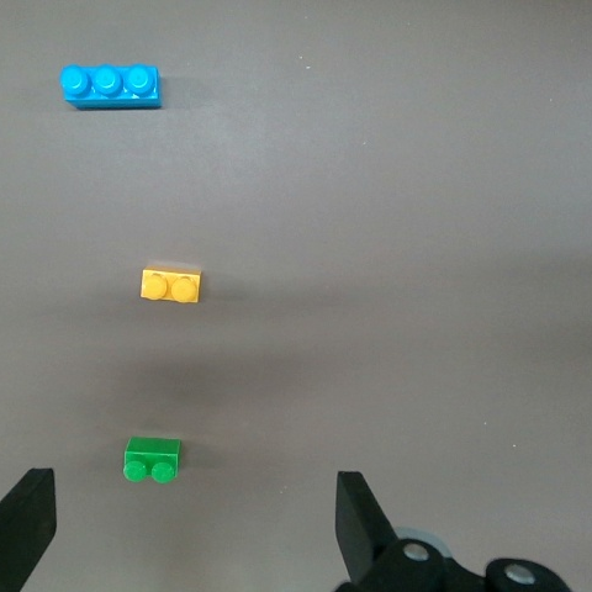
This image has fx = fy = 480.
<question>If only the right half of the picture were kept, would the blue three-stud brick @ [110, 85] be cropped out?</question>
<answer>yes</answer>
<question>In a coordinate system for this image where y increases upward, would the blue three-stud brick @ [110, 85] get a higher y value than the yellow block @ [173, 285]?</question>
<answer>yes</answer>
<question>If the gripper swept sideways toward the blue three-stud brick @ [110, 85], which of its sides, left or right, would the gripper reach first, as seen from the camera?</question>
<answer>right</answer>
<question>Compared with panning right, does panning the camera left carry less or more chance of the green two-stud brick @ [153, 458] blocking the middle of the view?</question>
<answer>more</answer>
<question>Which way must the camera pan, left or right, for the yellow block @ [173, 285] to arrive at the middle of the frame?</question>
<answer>left</answer>
